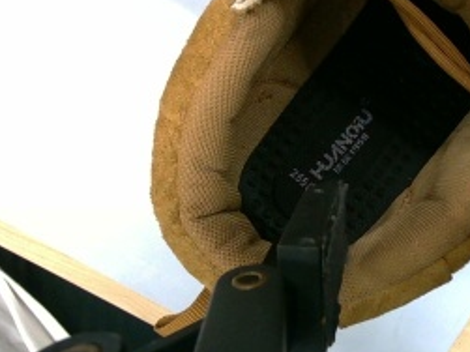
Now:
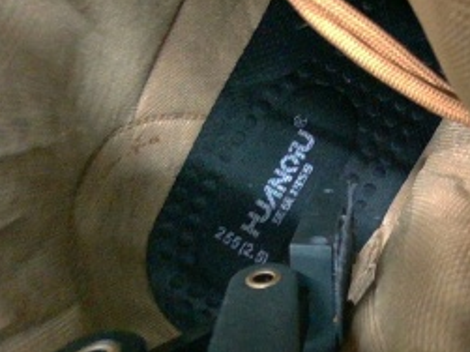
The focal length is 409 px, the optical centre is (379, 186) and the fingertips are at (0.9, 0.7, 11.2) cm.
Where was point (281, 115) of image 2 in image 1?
[351, 96]
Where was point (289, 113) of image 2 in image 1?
[357, 95]
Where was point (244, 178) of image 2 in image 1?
[318, 136]
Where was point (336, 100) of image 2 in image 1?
[391, 92]
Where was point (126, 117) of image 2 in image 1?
[261, 76]
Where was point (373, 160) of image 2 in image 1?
[411, 138]
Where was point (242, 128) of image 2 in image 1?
[322, 101]
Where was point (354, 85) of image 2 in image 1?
[405, 84]
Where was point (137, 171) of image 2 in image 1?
[254, 116]
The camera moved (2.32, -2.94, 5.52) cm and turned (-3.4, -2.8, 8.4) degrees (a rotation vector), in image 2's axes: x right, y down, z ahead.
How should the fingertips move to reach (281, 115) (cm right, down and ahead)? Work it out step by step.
In image 1: (351, 96)
Lens distortion: small
Corrected for the turn = (351, 96) rotated by (3.4, 2.8, -8.4) degrees = (356, 74)
Parallax in x = 356 - 281 = 75 px
Pixels from centre = 356 - 379 = -23 px
Depth = (focal length * move right - pixels from centre * move ahead) / parallax = (409 * 2.32 - (-23) * 5.52) / 75 = (948.88 - (-126.96)) / 75 = 1075.84 / 75 = 14.3 cm
Right of the camera = (x - centre x) * depth / focal length = (281 - 379) * 14.3 / 409 = -3.4 cm
Down from the camera = (y - centre y) * depth / focal length = (115 - 186) * 14.3 / 409 = -2.5 cm
Offset = (right, down, depth) - fingertips = (-3.4, -2.5, 14.3) - (0.9, 0.7, 11.2) = (-4.3, -3.2, 3.1) cm
Is that point where the fingertips would close? no
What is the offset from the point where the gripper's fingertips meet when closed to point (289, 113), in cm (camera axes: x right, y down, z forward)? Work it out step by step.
In image 1: (357, 95)
Lens distortion: small
Corrected for the turn = (357, 95) rotated by (3.4, 2.8, -8.4) degrees = (362, 72)
Parallax in x = 362 - 289 = 73 px
Pixels from centre = 362 - 379 = -17 px
Depth = (focal length * move right - pixels from centre * move ahead) / parallax = (409 * 2.32 - (-17) * 5.52) / 73 = (948.88 - (-93.84)) / 73 = 1042.72 / 73 = 14.3 cm
Right of the camera = (x - centre x) * depth / focal length = (289 - 379) * 14.3 / 409 = -3.1 cm
Down from the camera = (y - centre y) * depth / focal length = (113 - 186) * 14.3 / 409 = -2.6 cm
Offset = (right, down, depth) - fingertips = (-3.1, -2.6, 14.3) - (0.9, 0.7, 11.2) = (-4.0, -3.3, 3.1) cm
Is that point where the fingertips would close? no
